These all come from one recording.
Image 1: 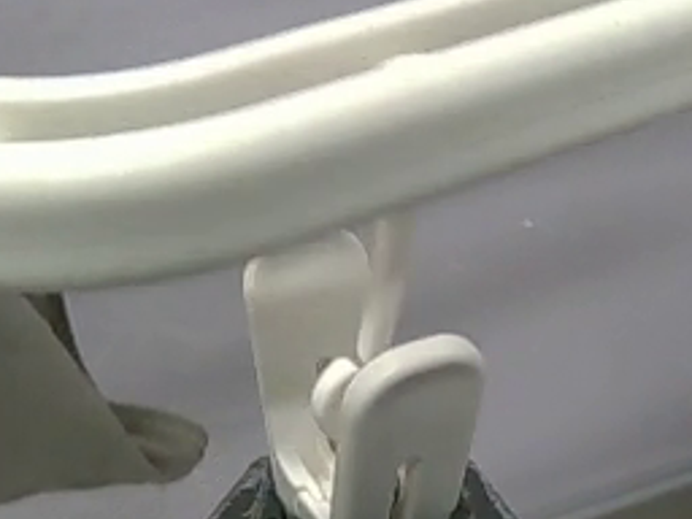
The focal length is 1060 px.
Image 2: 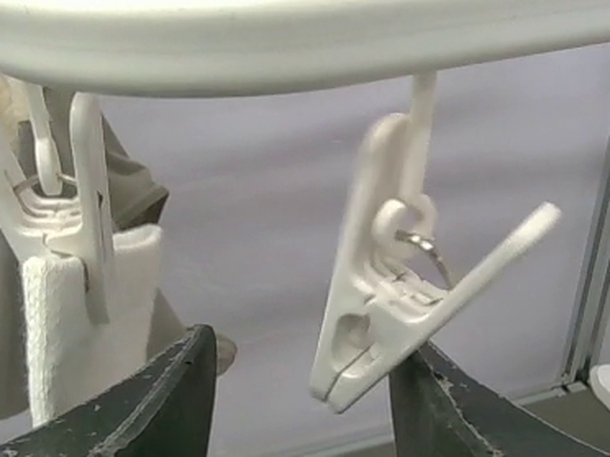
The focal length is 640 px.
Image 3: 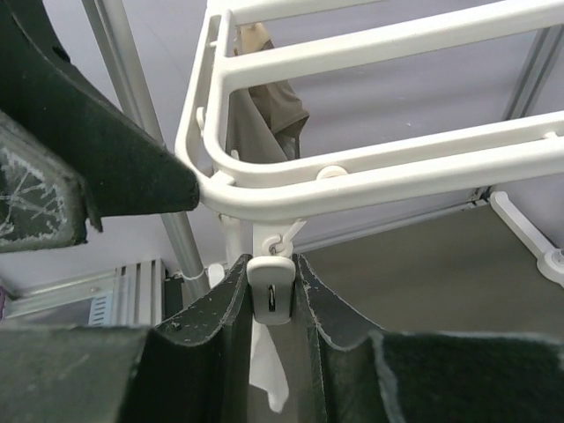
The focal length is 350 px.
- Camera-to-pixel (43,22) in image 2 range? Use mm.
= 89
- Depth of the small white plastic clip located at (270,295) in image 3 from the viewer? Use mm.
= 118
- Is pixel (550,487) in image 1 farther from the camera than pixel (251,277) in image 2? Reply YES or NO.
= YES
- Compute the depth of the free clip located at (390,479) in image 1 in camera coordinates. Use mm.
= 109
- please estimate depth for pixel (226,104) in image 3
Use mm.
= 159
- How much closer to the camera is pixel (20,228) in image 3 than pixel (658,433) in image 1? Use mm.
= 695
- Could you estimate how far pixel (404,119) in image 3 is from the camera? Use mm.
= 610
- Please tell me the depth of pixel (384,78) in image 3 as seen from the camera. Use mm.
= 549
